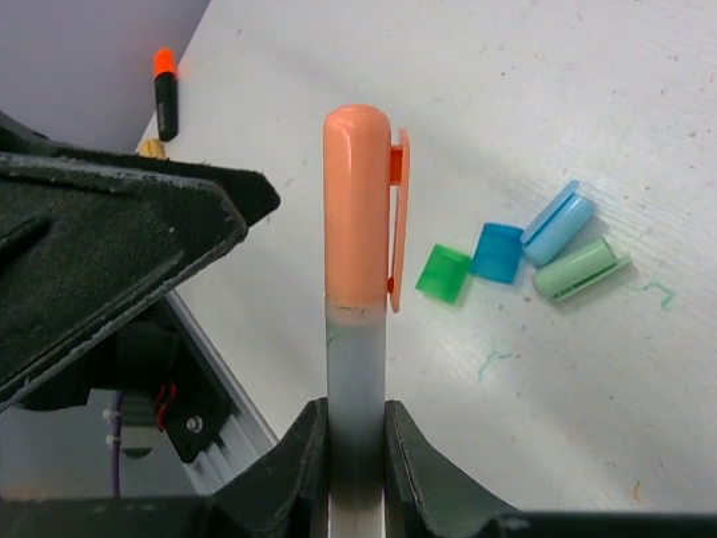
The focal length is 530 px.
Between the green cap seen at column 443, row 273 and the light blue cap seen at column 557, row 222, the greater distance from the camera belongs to the green cap.
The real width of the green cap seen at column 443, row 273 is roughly 0.026 m.
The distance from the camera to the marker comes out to 0.120 m.
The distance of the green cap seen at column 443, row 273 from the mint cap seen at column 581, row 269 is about 0.081 m.
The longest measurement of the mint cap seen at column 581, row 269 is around 0.039 m.
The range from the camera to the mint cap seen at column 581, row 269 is 0.254 m.
